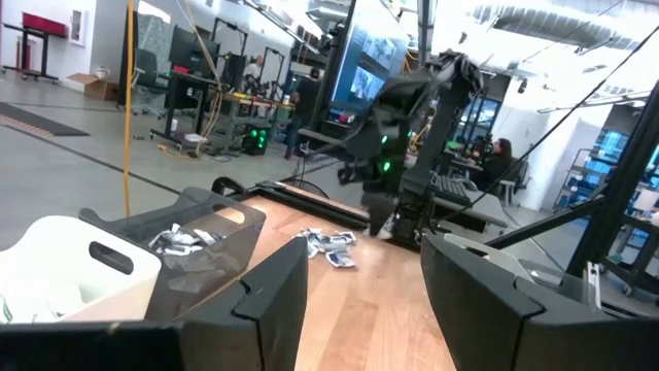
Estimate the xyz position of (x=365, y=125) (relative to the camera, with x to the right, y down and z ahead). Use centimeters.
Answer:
(4.8, -9.3, 48.7)

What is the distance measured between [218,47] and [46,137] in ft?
8.33

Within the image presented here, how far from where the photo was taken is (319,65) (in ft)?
17.29

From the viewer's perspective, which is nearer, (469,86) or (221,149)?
(469,86)

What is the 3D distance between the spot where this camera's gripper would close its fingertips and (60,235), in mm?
332

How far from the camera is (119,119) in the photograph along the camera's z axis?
5066 millimetres

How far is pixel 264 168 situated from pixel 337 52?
3629mm

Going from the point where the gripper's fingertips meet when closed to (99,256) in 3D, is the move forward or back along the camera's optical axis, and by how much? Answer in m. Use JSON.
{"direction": "forward", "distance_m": 0.207}

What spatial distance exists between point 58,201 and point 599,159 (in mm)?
6043

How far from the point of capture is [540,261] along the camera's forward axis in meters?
0.71

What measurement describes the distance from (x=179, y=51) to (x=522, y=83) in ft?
14.76

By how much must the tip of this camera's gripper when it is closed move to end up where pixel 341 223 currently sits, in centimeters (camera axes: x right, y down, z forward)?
(1.1, 6.1, 67.8)

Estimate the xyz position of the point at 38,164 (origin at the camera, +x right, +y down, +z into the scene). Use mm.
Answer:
(-2402, -201, 2700)

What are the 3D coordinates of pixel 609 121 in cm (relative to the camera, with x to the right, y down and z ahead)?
(374.1, -91.7, 445.9)

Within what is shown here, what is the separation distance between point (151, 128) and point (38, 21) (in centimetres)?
256.8

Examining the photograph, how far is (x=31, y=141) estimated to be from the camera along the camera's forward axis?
10.321 feet

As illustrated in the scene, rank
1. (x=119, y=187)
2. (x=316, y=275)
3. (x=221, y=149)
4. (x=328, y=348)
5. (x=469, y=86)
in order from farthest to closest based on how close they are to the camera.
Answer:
(x=221, y=149), (x=119, y=187), (x=469, y=86), (x=316, y=275), (x=328, y=348)

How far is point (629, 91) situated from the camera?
14.001ft

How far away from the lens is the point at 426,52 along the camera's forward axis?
16.084 ft

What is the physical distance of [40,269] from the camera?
0.992 feet

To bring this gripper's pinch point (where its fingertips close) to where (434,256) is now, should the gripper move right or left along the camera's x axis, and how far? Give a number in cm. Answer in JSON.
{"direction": "right", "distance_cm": 1.9}

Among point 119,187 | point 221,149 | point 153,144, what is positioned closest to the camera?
point 119,187

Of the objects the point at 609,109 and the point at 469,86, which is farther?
the point at 609,109

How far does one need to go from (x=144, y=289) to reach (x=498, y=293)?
0.988 feet

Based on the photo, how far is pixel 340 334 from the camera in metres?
0.41

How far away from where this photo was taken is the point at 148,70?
524.4 cm

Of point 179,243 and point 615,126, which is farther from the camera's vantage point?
point 615,126
